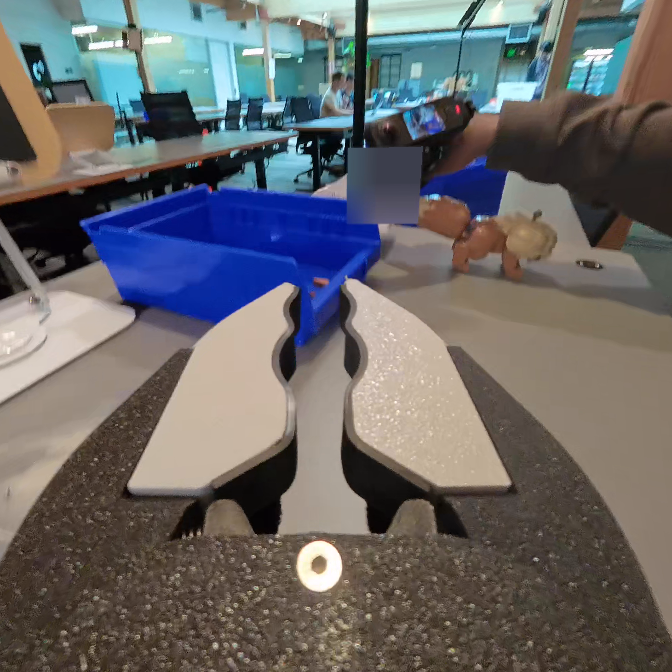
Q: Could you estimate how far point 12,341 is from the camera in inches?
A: 14.4 inches
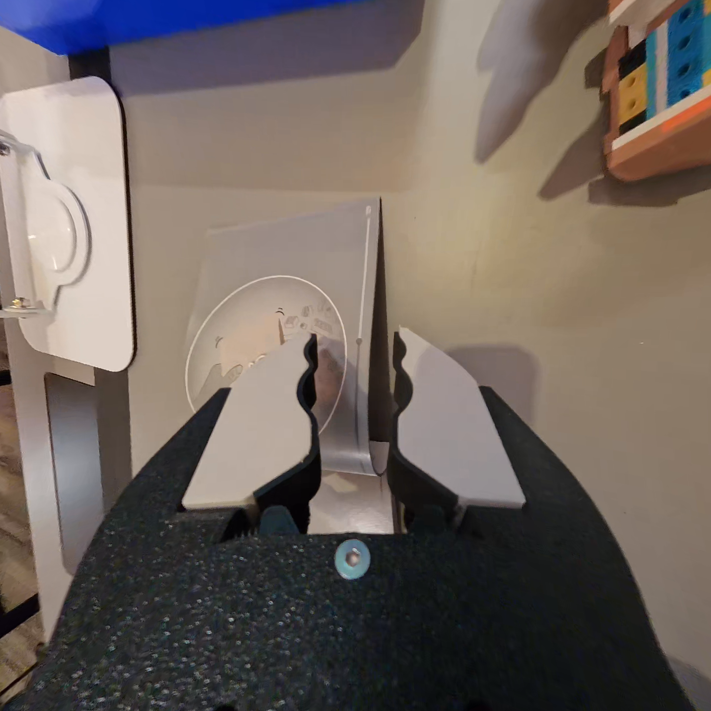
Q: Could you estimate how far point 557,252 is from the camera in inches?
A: 5.6 inches
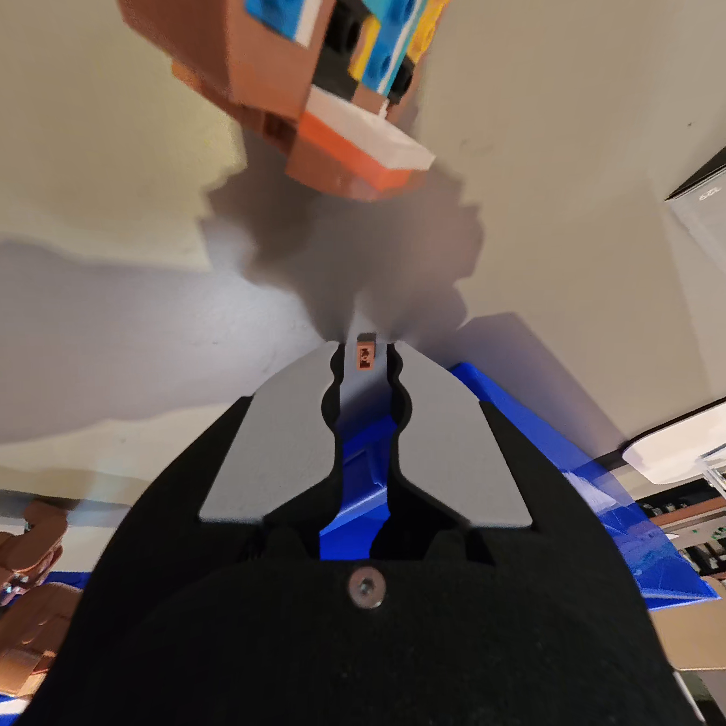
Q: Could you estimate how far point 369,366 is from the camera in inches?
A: 6.0 inches
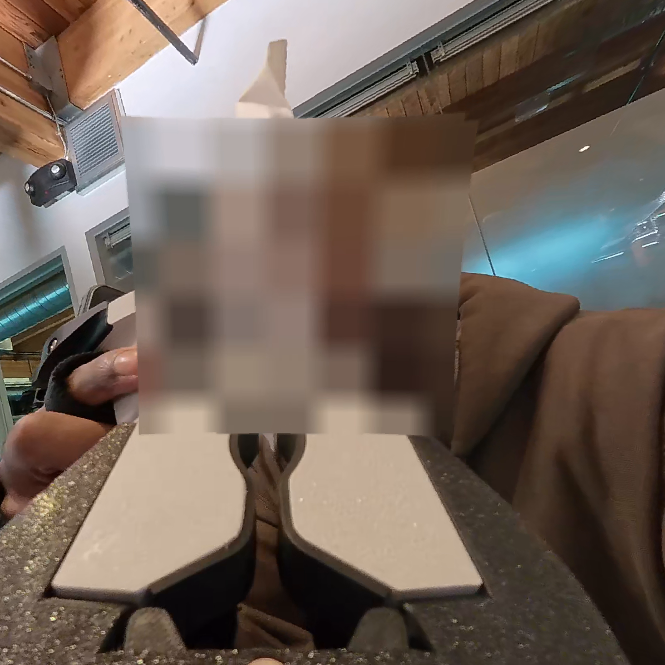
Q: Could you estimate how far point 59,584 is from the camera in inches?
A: 2.2 inches
